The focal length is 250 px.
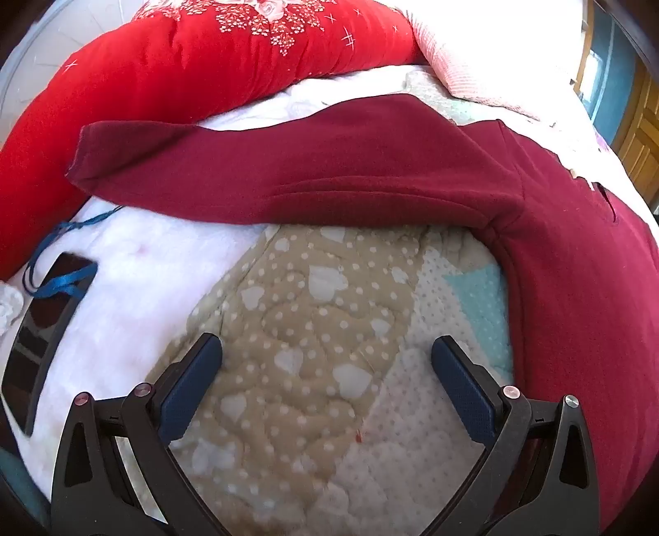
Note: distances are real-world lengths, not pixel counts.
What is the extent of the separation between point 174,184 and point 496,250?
218mm

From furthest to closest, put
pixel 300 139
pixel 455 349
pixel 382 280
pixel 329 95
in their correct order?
pixel 329 95, pixel 300 139, pixel 382 280, pixel 455 349

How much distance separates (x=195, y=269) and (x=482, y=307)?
150 millimetres

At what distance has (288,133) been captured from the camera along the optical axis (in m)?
0.160

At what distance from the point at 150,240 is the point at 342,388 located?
0.494 feet

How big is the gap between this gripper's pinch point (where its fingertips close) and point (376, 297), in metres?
0.037

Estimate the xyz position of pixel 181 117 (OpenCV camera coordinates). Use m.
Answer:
(-0.146, -0.153, 0.192)

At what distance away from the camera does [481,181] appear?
0.123m

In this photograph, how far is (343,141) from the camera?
0.141m

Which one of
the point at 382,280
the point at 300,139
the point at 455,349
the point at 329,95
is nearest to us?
the point at 455,349

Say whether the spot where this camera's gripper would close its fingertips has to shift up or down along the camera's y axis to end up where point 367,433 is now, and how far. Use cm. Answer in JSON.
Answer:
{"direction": "down", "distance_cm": 2.5}

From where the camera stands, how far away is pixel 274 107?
0.246 metres

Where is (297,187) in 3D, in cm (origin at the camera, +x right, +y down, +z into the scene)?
(-1.5, -4.4, 13.0)

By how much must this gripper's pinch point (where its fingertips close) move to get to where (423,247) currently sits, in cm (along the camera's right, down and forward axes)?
(5.3, -4.7, 0.1)

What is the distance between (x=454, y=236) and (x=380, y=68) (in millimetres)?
444

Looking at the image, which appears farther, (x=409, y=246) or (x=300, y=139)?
(x=300, y=139)

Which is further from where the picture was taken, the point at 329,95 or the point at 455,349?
the point at 329,95

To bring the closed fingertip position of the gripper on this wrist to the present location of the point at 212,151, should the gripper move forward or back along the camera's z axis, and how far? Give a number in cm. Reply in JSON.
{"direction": "forward", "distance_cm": 3.5}

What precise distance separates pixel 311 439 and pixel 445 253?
0.113m

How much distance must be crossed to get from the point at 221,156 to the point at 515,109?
1.445 ft

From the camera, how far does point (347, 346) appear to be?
0.322 feet

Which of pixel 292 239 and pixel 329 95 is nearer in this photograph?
pixel 292 239

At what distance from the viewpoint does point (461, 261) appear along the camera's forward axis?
12.8 centimetres

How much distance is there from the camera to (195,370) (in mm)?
77

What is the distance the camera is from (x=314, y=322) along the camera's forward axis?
10.3 centimetres

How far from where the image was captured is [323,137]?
0.147m

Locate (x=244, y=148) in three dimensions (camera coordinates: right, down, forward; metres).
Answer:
(-0.058, -0.087, 0.160)
